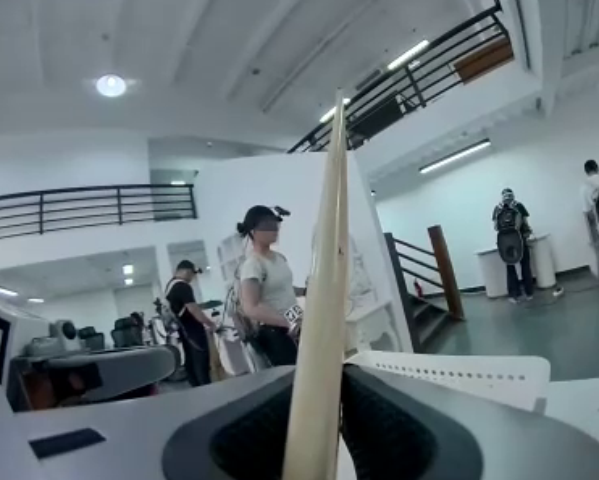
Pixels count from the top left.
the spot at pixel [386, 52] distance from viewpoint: 505 centimeters
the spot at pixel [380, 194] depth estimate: 472 centimeters
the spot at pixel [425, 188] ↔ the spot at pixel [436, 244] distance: 160 centimeters
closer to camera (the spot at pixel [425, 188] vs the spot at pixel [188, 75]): The spot at pixel [425, 188]
